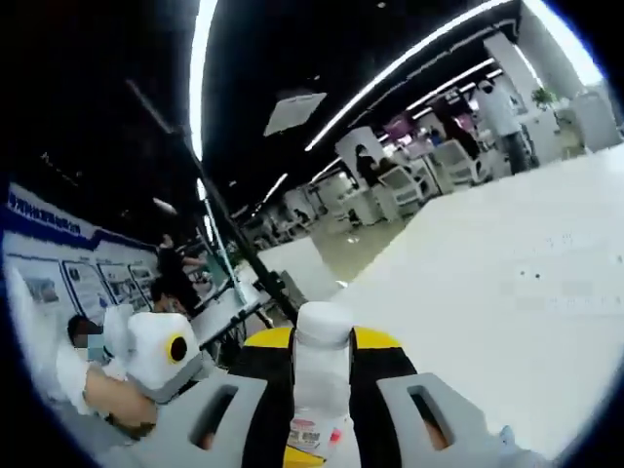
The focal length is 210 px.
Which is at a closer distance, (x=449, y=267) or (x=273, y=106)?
(x=449, y=267)

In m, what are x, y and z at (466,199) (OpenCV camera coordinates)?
(0.562, -0.145, 0.639)

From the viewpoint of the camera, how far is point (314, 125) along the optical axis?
13.435ft

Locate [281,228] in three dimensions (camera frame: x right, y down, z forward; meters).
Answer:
(-0.980, -0.201, 4.955)

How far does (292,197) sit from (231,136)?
2.51m

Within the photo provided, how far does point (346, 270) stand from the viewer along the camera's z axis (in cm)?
280.6

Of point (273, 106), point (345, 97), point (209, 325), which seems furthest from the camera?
point (345, 97)

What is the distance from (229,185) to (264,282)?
4.56 m

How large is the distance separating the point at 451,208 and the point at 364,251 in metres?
2.51

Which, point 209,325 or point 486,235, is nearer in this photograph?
point 486,235

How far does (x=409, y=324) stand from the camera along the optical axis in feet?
1.05

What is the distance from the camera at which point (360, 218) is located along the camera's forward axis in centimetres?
444.9

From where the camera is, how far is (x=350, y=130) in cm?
520.1

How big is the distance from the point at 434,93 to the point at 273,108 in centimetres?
409.4

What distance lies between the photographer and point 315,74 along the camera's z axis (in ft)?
7.70

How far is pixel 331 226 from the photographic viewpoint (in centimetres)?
523.9

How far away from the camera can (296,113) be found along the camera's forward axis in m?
2.91

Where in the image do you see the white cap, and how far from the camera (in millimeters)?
(324, 327), 106 millimeters
